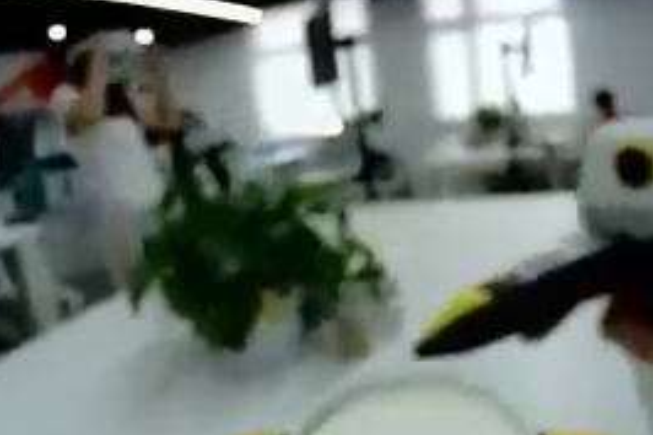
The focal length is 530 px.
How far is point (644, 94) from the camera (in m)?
5.011
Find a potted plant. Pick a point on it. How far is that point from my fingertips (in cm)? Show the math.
Where the fingertips would meet: pixel (383, 420), depth ≈ 12.4 cm
Potted plant: pixel (256, 251), depth ≈ 71.2 cm
Forward = object depth − fingertip depth = 71.2 − 12.4 = 58.8 cm
Right of the fingertips ≈ -18.9 cm
Down from the fingertips ≈ -0.4 cm
Straight-line distance = √(forward² + right² + down²) = √(58.8² + (-18.9)² + (-0.4)²) = 61.8 cm
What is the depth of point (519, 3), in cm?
525.4
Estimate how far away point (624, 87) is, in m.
5.069
